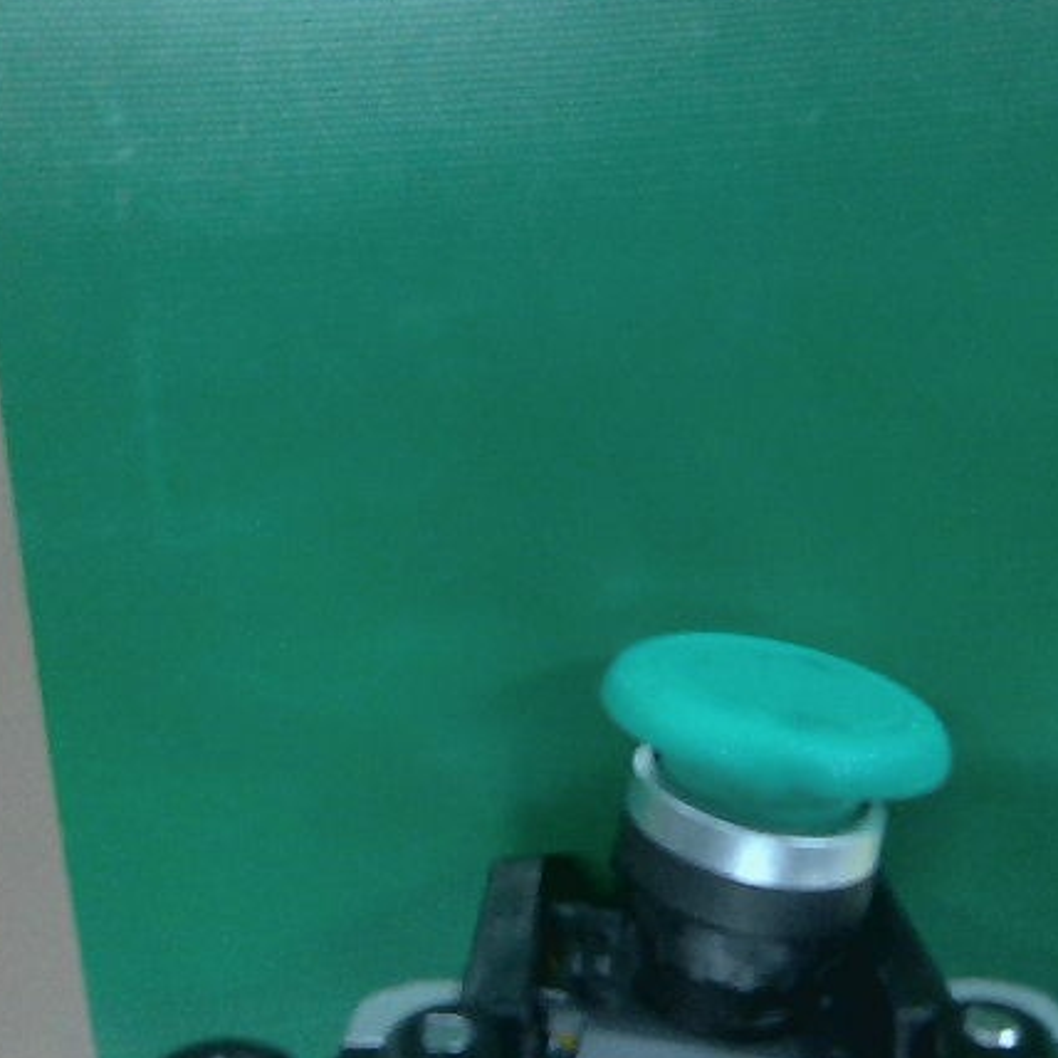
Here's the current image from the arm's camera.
[request] Figure out the length of the green-capped button at (774, 737).
[a] 0.042 m
[b] 0.078 m
[reply] a
[request] Say the depth of the green-capped button at (774, 737).
[a] 0.083 m
[b] 0.210 m
[c] 0.336 m
[d] 0.132 m
[reply] d
